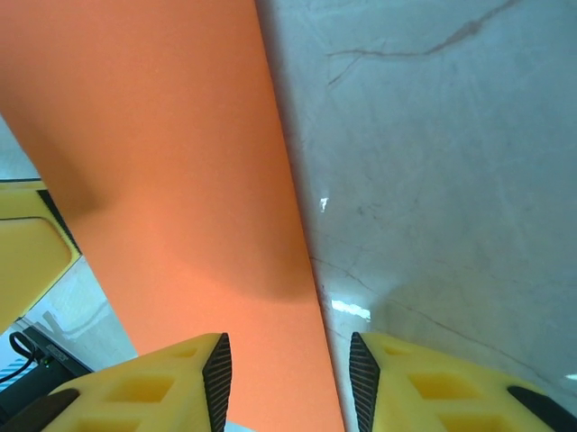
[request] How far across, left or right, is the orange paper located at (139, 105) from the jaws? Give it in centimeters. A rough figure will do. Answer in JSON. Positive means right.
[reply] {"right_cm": -4}
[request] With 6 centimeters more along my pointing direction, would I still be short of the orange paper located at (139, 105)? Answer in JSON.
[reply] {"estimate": false}
